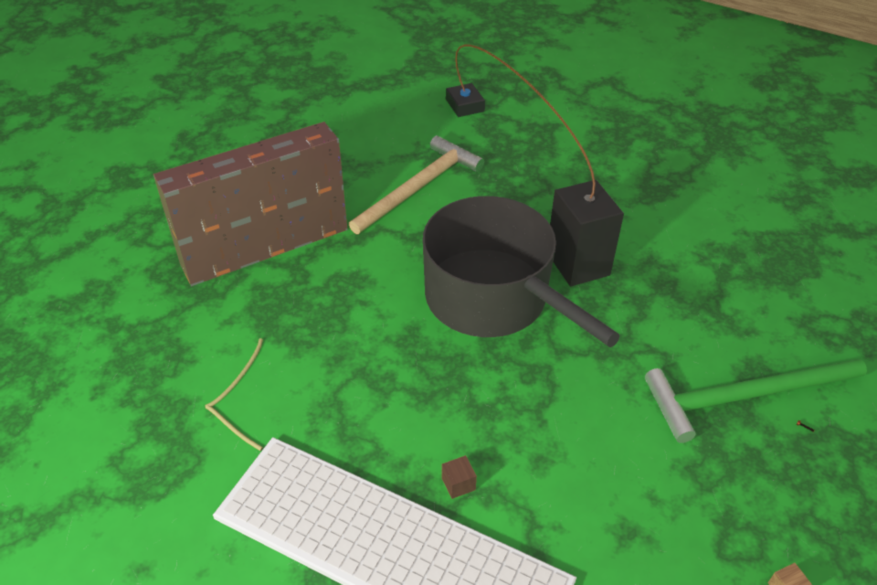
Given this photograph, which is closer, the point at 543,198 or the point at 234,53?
the point at 543,198

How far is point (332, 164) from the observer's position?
4.324 feet

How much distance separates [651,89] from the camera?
1.744 m

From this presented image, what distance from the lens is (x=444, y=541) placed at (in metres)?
1.014

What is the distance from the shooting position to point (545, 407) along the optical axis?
1.172 metres

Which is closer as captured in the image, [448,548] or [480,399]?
[448,548]

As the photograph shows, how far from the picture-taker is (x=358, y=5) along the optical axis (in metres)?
1.990

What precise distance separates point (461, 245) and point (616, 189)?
334mm

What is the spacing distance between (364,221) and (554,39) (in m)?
0.760

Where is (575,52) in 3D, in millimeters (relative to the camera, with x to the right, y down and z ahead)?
(305, -533, 1844)

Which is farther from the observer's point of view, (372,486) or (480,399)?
(480,399)

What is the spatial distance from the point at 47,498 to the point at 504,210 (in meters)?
0.771

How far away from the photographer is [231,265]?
4.416 feet

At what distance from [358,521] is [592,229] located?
553 mm

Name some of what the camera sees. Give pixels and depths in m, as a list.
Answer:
- box (254, 201): 1.286 m
- keyboard (366, 528): 1.021 m

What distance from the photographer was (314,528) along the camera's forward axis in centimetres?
102.1

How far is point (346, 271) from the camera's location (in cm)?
135.8

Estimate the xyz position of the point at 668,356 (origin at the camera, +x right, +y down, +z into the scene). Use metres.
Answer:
(0.343, 0.095, 1.239)
